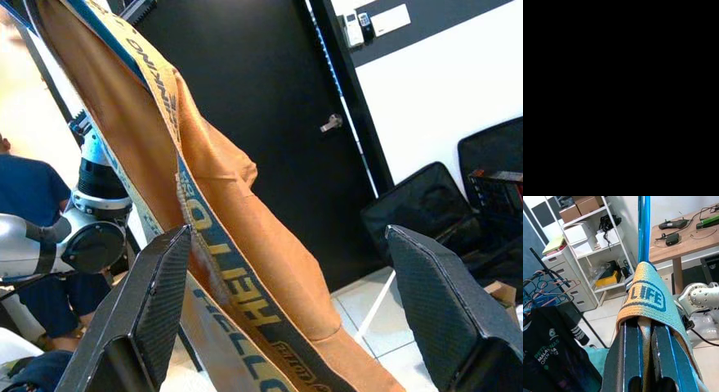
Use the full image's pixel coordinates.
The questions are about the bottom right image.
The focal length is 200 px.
Query: depth from camera for the strap at column 642, row 296
Result: Maybe 94 mm.
Query: Checking: how far is the surface at column 573, row 351 from my camera right now?
Result: That's 1034 mm.
Query: What's the depth to the surface at column 638, row 332?
Result: Depth: 80 mm.
Query: The surface at column 640, row 287: less than 60 mm from camera? Return a boolean.
Result: False
